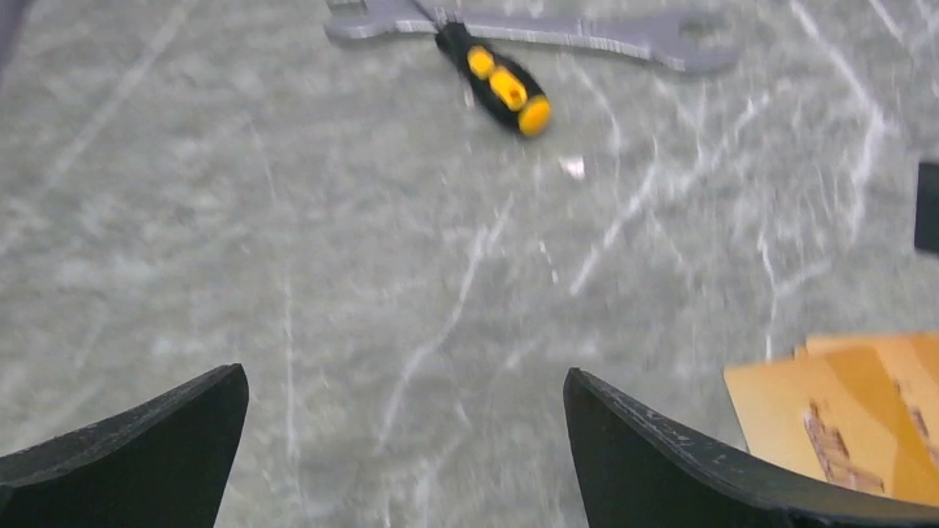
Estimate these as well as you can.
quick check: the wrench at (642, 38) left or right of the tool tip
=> Confirmed: right.
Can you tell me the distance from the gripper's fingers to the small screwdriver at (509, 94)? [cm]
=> Looks like 17.3 centimeters.
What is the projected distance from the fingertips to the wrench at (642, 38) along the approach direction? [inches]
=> I'd say 8.7 inches.
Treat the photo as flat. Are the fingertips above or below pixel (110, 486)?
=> In the photo, the fingertips are above pixel (110, 486).
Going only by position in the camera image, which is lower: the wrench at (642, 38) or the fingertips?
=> In the camera image, the fingertips appear lower than the wrench at (642, 38).
